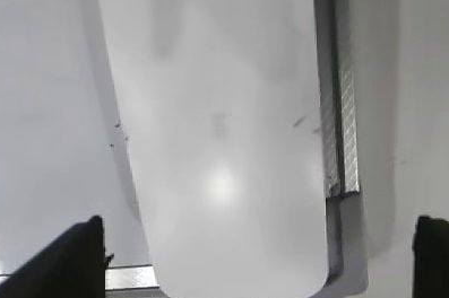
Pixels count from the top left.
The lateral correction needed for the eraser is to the left.
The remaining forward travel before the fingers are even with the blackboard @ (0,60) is 9.6 cm.
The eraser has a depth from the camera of 16.8 cm.
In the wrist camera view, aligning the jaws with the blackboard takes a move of 8.9 cm to the left and 1.7 cm up.
